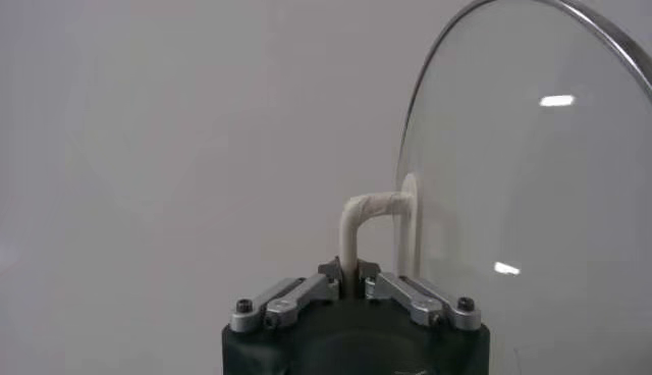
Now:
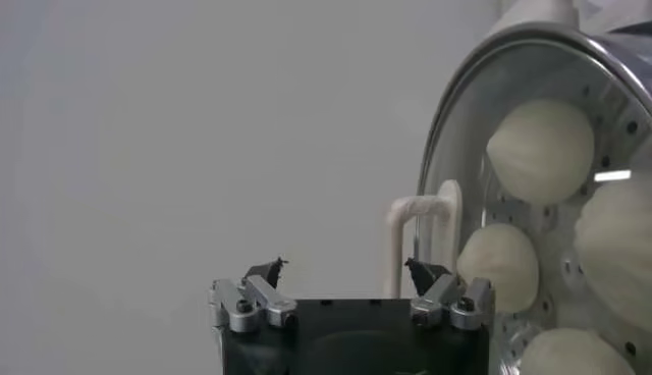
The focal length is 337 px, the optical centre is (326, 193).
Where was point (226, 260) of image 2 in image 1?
[333, 15]
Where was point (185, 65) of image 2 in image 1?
out of view
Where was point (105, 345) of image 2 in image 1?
[232, 101]
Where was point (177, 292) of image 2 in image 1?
[289, 51]
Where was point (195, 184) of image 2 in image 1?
out of view
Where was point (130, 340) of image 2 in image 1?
[252, 96]
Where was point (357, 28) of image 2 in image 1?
out of view
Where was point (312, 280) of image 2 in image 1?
[425, 28]
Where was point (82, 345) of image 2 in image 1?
[214, 101]
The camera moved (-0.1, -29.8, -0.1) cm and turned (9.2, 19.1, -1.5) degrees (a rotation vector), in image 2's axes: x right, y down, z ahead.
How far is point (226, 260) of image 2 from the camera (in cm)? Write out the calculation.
In image 1: (333, 15)
Lens distortion: small
Without the rotation = (333, 15) rotated by (-9.2, -19.1, 1.5) degrees = (224, 72)
Parallax in y = 72 - 260 = -188 px
Pixels from centre = 72 - 193 = -121 px
Depth = (focal length * move down - pixels from centre * move ahead) / parallax = (337 * (-29.8) - (-121) * (-0.1)) / (-188) = (-10042.6 - 12.1) / (-188) = -10054.7 / (-188) = 53.5 cm
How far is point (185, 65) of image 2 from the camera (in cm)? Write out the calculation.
In image 1: out of view, so can't triangulate
Depth by eye ≈ 57.7 cm
